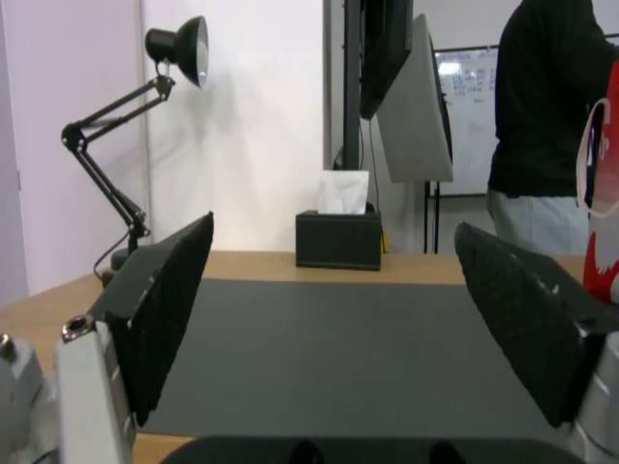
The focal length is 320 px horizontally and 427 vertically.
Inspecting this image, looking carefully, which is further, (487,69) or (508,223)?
(487,69)

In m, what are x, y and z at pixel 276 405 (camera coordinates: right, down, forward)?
(-0.030, 0.126, 0.305)

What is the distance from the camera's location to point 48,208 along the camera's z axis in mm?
920

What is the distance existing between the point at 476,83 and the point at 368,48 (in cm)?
210.5

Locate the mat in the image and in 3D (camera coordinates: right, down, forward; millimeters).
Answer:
(336, 347), at (36, 110, 400)

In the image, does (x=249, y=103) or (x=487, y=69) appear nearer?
(x=249, y=103)

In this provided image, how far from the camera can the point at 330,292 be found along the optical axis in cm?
58.3

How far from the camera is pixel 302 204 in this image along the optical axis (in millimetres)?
915

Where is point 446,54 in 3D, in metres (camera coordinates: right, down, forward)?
(1.179, -1.140, 2.650)

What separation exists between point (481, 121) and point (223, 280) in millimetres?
2738

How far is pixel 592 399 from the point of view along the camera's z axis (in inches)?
2.85

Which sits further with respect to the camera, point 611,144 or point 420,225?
point 420,225

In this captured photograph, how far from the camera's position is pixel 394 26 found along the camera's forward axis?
2.695 feet

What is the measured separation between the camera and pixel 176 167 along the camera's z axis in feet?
3.106

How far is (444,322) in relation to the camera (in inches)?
17.99

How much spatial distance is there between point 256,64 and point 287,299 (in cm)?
57.8

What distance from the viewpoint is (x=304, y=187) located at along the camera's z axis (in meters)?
0.910

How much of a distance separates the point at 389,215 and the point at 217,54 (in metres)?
2.550
